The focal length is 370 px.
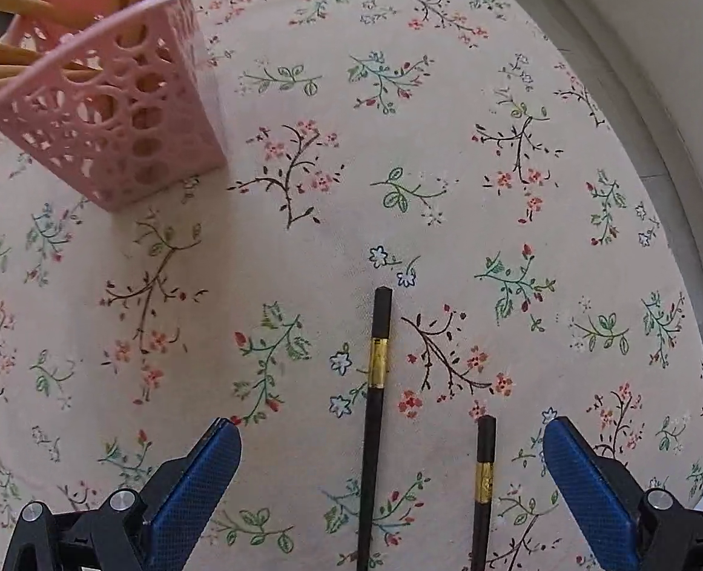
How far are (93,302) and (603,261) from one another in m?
0.264

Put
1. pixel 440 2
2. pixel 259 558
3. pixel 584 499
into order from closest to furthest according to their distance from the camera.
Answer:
1. pixel 584 499
2. pixel 259 558
3. pixel 440 2

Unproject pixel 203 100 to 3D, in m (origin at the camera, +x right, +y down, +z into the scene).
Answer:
(-0.057, -0.070, 0.121)

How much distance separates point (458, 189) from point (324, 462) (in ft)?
0.456

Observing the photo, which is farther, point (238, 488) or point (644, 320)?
point (644, 320)

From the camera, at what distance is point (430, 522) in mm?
142

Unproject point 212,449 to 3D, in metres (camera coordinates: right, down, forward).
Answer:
(-0.039, 0.044, 0.091)

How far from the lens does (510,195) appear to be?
0.173m

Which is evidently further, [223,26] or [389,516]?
[223,26]

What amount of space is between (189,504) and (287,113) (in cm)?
16.9

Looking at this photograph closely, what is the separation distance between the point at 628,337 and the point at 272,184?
203mm

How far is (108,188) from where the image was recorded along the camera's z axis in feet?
0.455

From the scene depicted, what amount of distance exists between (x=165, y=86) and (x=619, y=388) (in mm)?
249

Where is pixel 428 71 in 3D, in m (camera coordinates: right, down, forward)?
(0.040, -0.122, 0.184)

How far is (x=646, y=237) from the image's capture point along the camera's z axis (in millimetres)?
177

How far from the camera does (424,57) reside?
185 mm

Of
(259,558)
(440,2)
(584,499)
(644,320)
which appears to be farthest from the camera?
(440,2)

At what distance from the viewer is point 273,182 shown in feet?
0.540

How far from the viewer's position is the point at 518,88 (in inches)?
7.40

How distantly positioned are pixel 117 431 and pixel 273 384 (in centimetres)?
8.2

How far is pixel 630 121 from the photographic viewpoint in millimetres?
528

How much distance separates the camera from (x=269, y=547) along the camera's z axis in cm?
13.4

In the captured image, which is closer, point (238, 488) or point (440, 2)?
point (238, 488)
